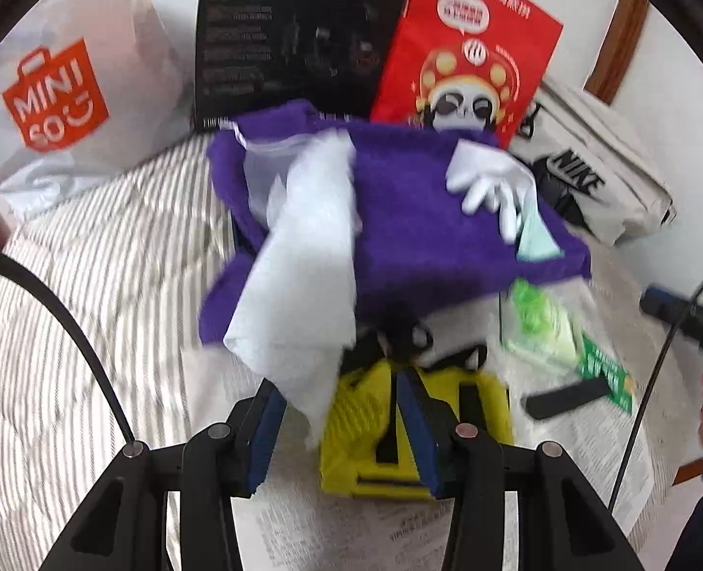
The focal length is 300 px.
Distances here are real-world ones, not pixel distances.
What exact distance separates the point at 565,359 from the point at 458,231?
0.144 meters

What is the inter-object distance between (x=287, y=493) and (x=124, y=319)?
0.464 ft

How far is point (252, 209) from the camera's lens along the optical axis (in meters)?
0.180

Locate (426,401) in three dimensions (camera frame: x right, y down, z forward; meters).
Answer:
(0.025, 0.037, 0.090)

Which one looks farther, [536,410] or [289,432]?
[536,410]

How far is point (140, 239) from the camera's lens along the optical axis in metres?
0.184

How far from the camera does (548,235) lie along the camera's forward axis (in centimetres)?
27.3

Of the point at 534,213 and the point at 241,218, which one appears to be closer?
the point at 241,218

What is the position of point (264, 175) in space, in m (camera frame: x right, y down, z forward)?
(-0.069, -0.089, 0.219)

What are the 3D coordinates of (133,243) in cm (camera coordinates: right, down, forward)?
(-16.4, -3.4, 18.0)

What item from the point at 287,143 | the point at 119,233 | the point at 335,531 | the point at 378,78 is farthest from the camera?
the point at 378,78

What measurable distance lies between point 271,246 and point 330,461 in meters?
0.098

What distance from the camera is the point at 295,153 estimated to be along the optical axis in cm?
23.6

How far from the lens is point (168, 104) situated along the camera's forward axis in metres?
0.218

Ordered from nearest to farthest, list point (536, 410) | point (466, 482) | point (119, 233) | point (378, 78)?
point (466, 482) → point (536, 410) → point (119, 233) → point (378, 78)

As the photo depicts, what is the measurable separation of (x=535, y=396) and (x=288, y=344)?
6.55 inches

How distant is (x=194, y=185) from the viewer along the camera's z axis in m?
0.228

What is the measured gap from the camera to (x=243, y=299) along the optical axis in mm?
118

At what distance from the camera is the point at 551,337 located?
18.0 cm

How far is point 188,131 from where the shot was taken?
0.268 metres

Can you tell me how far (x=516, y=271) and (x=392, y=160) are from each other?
0.589 ft

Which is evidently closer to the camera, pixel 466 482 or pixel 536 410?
pixel 466 482

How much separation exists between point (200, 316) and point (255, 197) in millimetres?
91
